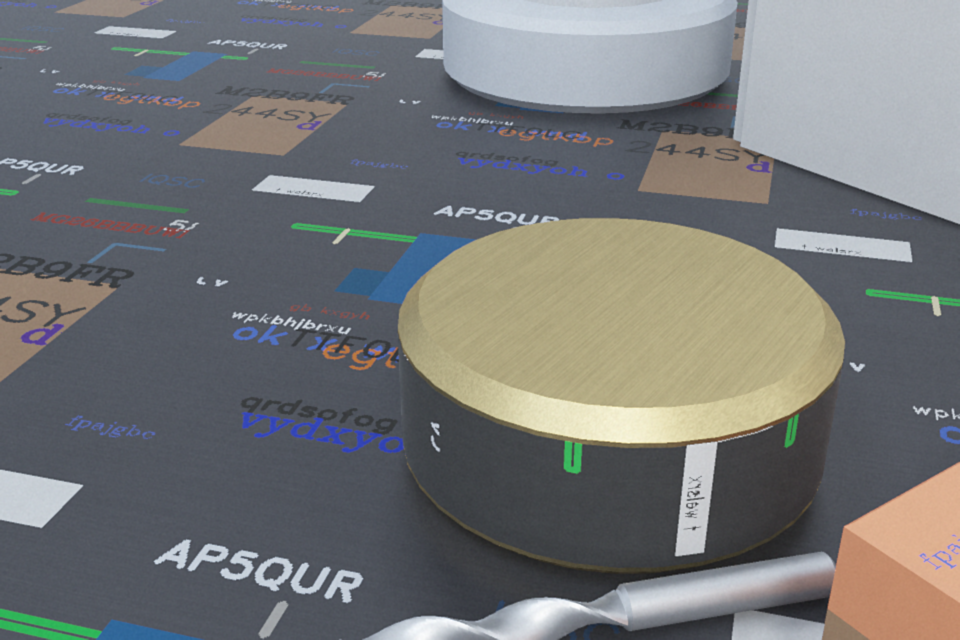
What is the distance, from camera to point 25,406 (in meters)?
0.242

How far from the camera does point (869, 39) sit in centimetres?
33.2

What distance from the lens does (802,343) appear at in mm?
196

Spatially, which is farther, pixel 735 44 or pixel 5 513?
pixel 735 44

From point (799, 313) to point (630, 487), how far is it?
0.170ft

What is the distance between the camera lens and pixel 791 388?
7.30 inches

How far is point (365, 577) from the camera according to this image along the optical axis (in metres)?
0.194

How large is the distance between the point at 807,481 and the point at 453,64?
0.947 feet

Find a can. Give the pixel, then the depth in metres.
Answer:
(617, 393), 0.181 metres

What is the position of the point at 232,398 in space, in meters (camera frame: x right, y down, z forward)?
(-0.055, 0.018, 0.245)

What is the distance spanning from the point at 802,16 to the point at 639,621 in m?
0.237

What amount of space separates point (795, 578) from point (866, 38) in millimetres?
207

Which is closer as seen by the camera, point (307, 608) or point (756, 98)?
point (307, 608)

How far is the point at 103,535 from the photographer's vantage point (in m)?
0.204

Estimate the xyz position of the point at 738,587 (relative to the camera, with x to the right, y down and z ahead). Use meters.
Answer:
(0.043, 0.044, 0.182)

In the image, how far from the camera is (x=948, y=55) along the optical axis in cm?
31.3

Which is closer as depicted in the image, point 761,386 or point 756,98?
point 761,386

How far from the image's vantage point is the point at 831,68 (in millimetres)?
346
